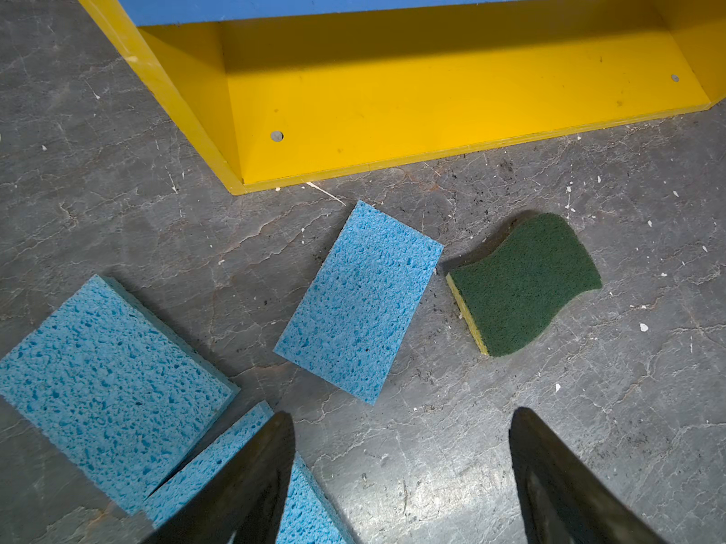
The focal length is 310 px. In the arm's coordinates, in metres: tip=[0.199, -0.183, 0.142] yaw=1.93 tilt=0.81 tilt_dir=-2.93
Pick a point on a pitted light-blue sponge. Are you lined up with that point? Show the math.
Pitted light-blue sponge: at (118, 391)
Spot straight below the gripper: (377, 401)
Error right in the image ~ -0.158 m
Error up in the image ~ 0.007 m
Image right, in the arm's axes = (cos(yaw), sin(yaw)) = (cos(1.93), sin(1.93)) = (-0.352, 0.936)
Image up, in the arm's axes = (-sin(yaw), cos(yaw)) = (-0.936, -0.352)
Move = error right * image right + error up * image up = -0.158 * (-0.352, 0.936) + 0.007 * (-0.936, -0.352) = (0.049, -0.150) m
Target = tip + move = (0.199, -0.183) + (0.049, -0.150) = (0.248, -0.333) m
Distance to move = sqrt(0.049**2 + (-0.150)**2) = 0.158 m
Lined up (within 0.02 m)? 0.158 >= 0.02, so no
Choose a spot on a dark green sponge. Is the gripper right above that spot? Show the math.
Dark green sponge: at (511, 291)
Spot straight below the gripper: (377, 401)
Error right in the image ~ 0.098 m
Error up in the image ~ 0.070 m
Image right, in the arm's axes = (cos(yaw), sin(yaw)) = (cos(1.93), sin(1.93)) = (-0.352, 0.936)
Image up, in the arm's axes = (-sin(yaw), cos(yaw)) = (-0.936, -0.352)
Move = error right * image right + error up * image up = 0.098 * (-0.352, 0.936) + 0.070 * (-0.936, -0.352) = (-0.100, 0.067) m
Target = tip + move = (0.199, -0.183) + (-0.100, 0.067) = (0.099, -0.116) m
Distance to move = sqrt((-0.100)**2 + 0.067**2) = 0.120 m
Lined up (within 0.02 m)? 0.120 >= 0.02, so no
